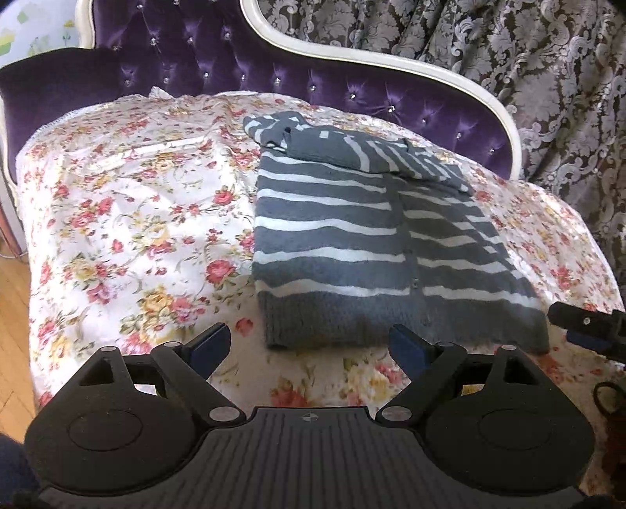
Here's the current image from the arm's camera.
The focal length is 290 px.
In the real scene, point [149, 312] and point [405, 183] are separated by 328 millimetres, point to point.
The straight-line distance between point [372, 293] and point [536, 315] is 191 millimetres.
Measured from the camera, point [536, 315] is 232 millimetres away.
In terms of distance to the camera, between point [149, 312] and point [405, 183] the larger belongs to point [405, 183].
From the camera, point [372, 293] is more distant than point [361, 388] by 54 millimetres.
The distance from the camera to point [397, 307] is 217 millimetres.
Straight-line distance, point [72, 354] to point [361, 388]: 199 millimetres.
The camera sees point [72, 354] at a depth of 146 millimetres.
